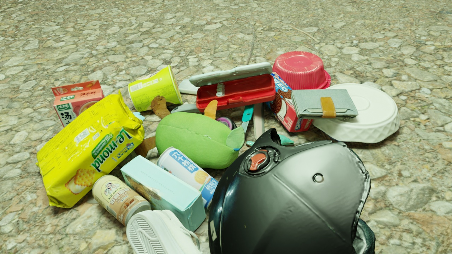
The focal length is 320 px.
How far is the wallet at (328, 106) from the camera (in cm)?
73.1
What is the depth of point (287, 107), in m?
0.796
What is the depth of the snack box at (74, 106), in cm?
79.9
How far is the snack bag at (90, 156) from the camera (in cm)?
67.5
